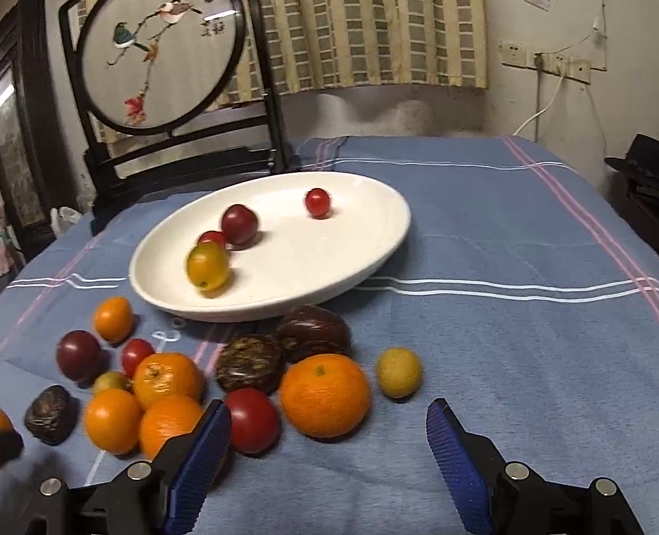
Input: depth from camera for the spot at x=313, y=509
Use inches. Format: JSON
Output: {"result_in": 4.8}
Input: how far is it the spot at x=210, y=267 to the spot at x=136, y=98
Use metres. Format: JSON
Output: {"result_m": 0.393}
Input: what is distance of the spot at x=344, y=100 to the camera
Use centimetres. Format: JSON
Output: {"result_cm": 104.0}
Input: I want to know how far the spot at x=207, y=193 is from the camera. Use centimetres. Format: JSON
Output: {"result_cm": 50.7}
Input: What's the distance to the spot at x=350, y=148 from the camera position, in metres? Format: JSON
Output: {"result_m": 0.584}
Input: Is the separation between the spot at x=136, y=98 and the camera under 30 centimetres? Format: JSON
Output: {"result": false}
